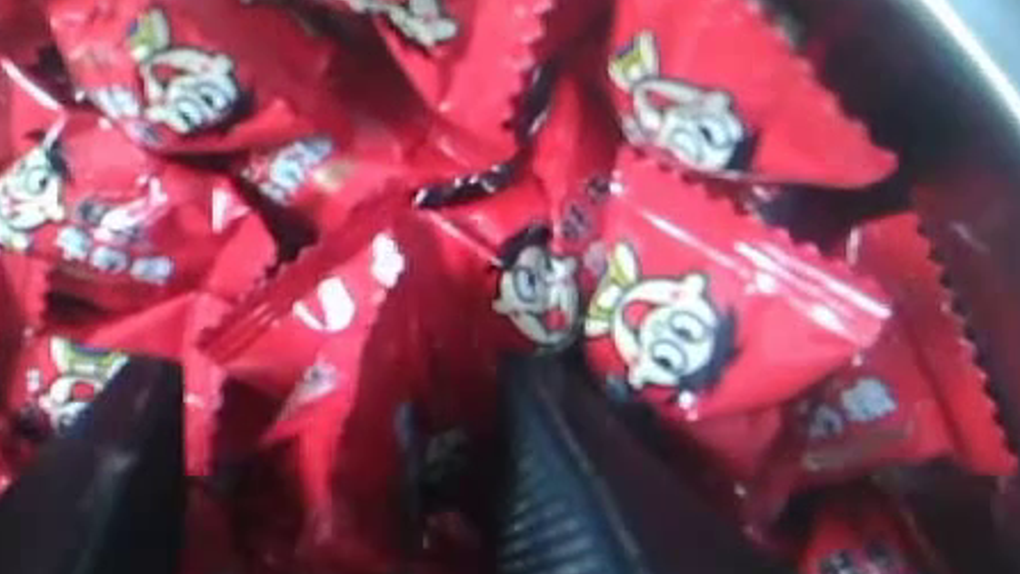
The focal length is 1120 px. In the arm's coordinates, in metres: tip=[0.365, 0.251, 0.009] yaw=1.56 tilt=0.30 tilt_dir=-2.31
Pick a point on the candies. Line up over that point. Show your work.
Candies: pixel (307, 92)
Going straight down, the gripper lands at: (340, 434)
Offset right in the picture ≈ -0.004 m
Offset up in the picture ≈ 0.037 m
Picture right, in the arm's axes = (cos(yaw), sin(yaw)) = (cos(1.56), sin(1.56)) = (0.011, 1.000)
Picture up, in the arm's axes = (-sin(yaw), cos(yaw)) = (-1.000, 0.011)
Move = offset right * picture right + offset up * picture up = -0.004 * (0.011, 1.000) + 0.037 * (-1.000, 0.011) = (-0.037, -0.004) m
Target = tip + move = (0.365, 0.251) + (-0.037, -0.004) = (0.328, 0.247) m
Distance to move = sqrt((-0.037)^2 + (-0.004)^2) = 0.037 m
Lined up before moving (within 0.02 m)? 0.037 >= 0.02, so no
